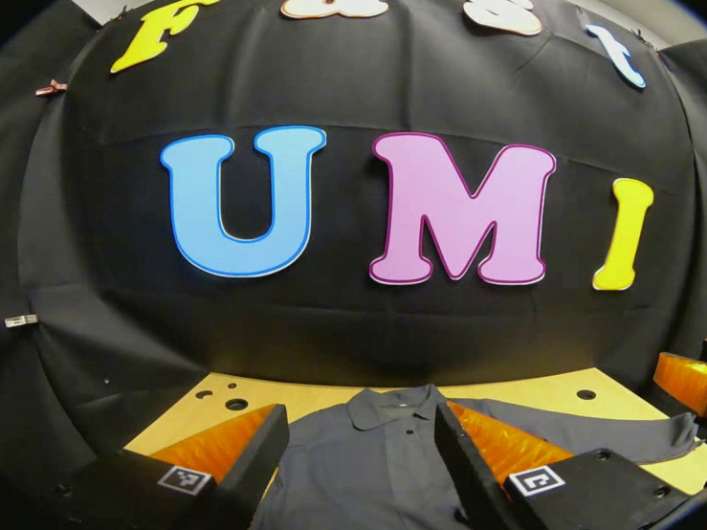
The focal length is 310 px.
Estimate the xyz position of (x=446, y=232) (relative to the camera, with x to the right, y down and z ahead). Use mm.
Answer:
(163, -65, 518)

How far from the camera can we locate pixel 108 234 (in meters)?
0.566

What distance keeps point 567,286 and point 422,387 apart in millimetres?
415

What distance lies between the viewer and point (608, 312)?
0.544 meters

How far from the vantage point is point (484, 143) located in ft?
1.562

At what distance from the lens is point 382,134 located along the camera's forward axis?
489 millimetres

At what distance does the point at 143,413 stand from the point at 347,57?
1109 millimetres

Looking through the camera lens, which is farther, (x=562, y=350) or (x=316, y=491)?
(x=562, y=350)

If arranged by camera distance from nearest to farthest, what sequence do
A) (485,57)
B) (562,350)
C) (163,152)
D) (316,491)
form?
(316,491)
(485,57)
(163,152)
(562,350)

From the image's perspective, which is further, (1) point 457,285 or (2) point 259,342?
(2) point 259,342

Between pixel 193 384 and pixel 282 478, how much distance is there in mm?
466

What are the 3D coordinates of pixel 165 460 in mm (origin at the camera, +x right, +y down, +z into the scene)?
(-72, 83, 76)

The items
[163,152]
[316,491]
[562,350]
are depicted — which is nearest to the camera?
[316,491]

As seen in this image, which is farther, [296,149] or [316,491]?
[296,149]

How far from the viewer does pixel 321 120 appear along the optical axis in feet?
1.611

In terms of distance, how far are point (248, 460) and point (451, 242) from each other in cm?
50.0

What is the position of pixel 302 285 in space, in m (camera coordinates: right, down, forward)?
(-0.097, 0.044, 0.577)

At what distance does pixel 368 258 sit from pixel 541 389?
55.5 centimetres

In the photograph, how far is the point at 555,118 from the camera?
44.7 cm

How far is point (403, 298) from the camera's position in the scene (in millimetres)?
570

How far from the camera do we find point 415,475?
364 mm

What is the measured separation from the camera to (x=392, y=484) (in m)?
0.353

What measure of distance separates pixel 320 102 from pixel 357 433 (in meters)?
0.700
